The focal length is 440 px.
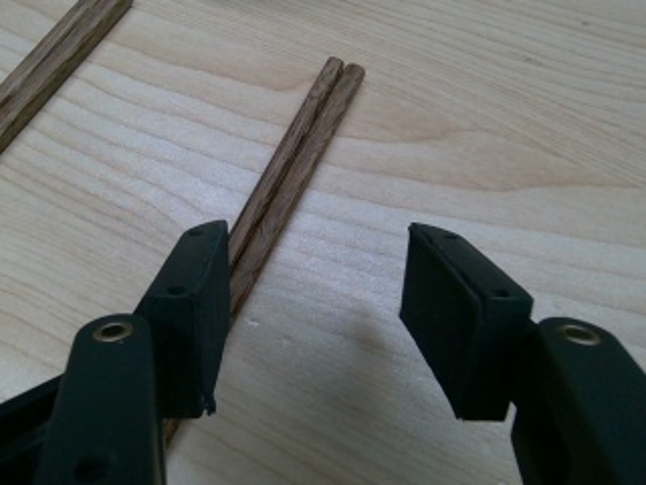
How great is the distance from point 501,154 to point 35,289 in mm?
150

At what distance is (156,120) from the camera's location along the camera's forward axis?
14.2cm

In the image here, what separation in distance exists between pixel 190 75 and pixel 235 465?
0.125 meters

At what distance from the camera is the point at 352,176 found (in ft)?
0.464

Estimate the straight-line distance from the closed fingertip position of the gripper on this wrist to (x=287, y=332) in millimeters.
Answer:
21

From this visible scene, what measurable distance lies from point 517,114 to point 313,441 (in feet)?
0.421

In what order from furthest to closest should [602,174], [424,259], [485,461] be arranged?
[602,174] → [485,461] → [424,259]

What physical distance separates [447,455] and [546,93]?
0.129 meters

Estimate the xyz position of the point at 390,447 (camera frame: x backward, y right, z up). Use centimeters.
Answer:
(-11.0, 1.6, -5.1)

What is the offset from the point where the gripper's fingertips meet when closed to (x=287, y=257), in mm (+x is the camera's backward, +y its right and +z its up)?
(-15, -9, 2)

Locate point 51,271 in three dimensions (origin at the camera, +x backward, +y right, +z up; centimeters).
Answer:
(-11.7, -7.7, -0.8)

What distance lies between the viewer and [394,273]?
0.425 feet

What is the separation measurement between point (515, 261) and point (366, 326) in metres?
0.050

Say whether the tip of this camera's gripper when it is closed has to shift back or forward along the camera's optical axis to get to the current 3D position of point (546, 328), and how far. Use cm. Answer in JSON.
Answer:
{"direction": "back", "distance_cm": 4.2}

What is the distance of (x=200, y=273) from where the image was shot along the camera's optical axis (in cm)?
7.5

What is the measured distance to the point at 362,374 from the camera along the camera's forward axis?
11.7cm

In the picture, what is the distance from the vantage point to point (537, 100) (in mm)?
164

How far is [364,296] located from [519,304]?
0.057 meters

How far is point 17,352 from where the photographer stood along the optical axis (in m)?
0.107

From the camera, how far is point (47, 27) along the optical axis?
15.3 cm

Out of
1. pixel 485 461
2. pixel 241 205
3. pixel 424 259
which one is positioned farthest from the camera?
pixel 241 205

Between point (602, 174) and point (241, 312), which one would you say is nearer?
point (241, 312)

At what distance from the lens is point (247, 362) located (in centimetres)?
11.4

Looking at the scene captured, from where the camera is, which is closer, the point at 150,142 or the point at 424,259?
the point at 424,259

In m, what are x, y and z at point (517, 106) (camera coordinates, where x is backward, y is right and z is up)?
(-0.162, 0.068, 0.048)

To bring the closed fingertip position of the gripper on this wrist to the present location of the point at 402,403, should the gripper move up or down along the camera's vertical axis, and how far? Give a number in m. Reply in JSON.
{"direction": "down", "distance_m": 0.035}
